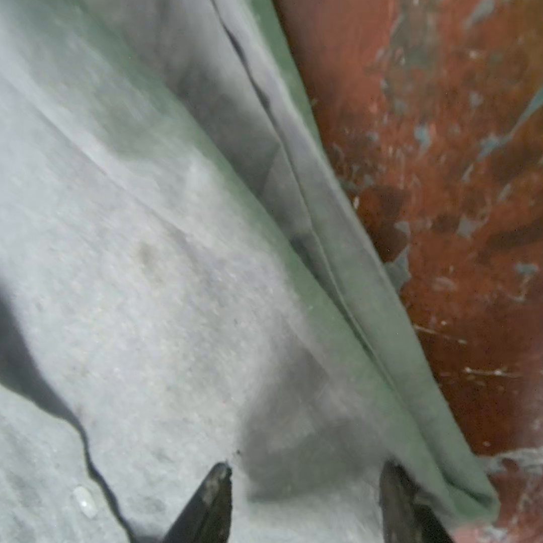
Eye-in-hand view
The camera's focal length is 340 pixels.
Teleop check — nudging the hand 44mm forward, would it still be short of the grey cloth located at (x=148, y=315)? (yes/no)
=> No.
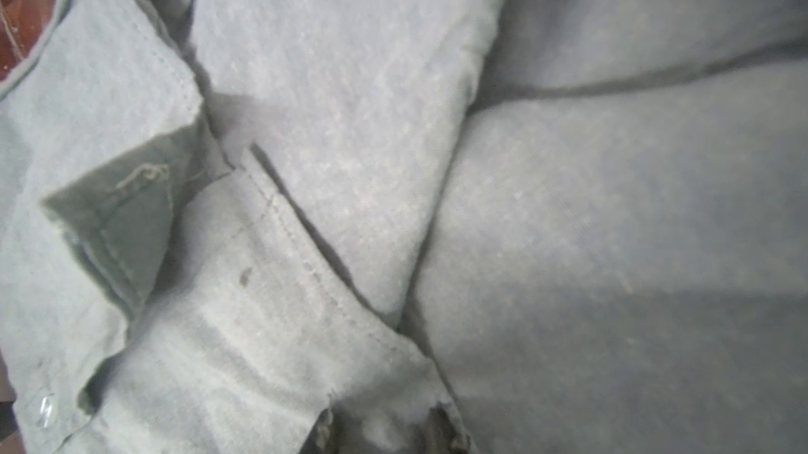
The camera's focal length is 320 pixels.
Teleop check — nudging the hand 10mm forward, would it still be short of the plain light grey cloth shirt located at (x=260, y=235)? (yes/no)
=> Yes.
